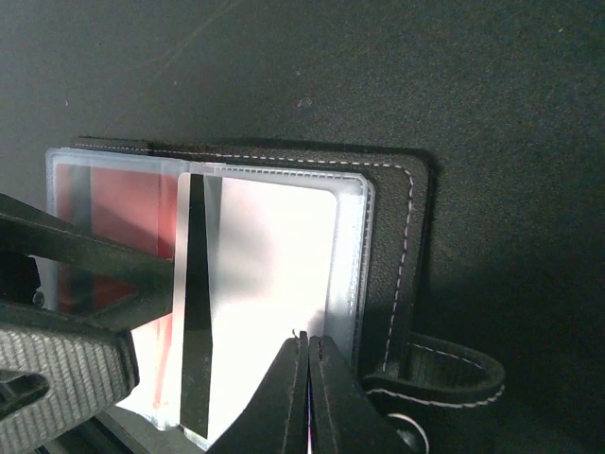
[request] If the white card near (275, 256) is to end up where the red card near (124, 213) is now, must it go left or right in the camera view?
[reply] Left.
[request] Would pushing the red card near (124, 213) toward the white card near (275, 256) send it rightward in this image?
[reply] Yes.
